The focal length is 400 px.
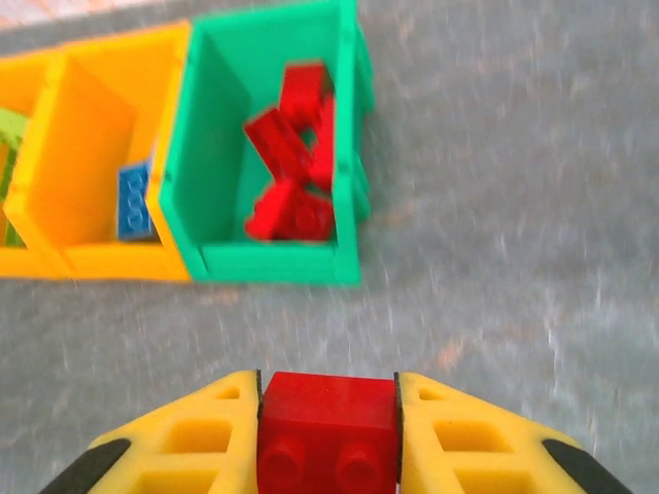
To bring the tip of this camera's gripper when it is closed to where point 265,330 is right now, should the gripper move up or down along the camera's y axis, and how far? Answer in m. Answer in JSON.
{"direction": "down", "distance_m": 0.028}

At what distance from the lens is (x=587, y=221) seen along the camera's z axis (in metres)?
0.254

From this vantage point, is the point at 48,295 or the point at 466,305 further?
the point at 48,295

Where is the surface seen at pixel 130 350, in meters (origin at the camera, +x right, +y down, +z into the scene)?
(-0.162, 0.085, 0.317)

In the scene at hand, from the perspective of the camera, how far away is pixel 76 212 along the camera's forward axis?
12.54 inches

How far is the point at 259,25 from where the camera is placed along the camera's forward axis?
274 mm

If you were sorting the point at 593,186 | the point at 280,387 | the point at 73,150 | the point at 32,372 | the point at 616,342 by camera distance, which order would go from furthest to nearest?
the point at 32,372 → the point at 73,150 → the point at 593,186 → the point at 616,342 → the point at 280,387

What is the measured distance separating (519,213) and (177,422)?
0.254 m

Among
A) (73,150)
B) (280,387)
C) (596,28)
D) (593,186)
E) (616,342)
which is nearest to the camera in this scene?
(280,387)

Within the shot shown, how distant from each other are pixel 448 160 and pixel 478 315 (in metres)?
0.112

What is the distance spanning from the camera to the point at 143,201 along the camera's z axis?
0.323 m

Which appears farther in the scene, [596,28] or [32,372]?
[32,372]

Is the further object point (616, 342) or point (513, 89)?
point (513, 89)

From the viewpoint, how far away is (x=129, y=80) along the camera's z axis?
1.109 feet

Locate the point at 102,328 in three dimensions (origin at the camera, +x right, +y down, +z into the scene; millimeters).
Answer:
(-191, 70, 330)

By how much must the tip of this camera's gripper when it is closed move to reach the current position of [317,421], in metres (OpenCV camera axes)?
(-0.003, -0.003, -0.020)

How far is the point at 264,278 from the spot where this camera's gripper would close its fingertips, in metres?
0.180

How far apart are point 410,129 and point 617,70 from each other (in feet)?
0.475

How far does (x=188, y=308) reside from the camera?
1.029 ft

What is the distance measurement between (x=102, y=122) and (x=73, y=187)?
65 mm

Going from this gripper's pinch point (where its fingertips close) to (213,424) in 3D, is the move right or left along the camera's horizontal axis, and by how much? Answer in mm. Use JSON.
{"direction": "left", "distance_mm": 21}

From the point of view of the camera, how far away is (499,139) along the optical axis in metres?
0.285

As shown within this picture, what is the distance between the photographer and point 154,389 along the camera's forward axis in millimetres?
302

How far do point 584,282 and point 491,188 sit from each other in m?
0.082

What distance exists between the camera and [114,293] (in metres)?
0.336

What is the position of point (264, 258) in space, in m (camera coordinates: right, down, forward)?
(-0.044, 0.010, 0.257)

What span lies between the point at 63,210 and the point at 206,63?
0.518 feet
